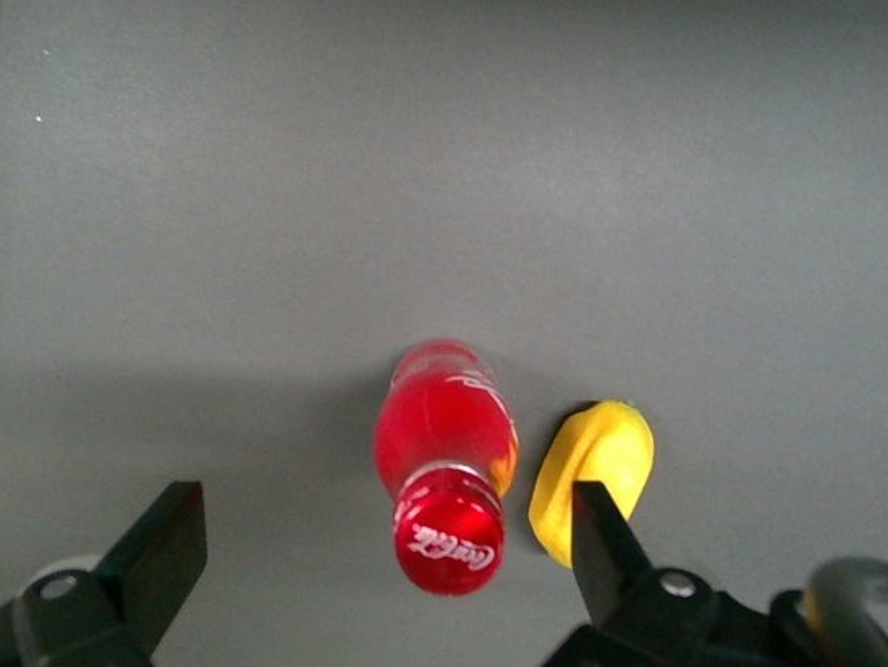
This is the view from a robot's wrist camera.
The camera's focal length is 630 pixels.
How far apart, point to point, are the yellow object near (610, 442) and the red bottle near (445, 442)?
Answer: About 14.0 centimetres.
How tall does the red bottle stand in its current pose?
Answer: About 18.6 centimetres.
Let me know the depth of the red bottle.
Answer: About 18.2 centimetres.
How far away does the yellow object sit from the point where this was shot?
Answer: About 29.2 centimetres.
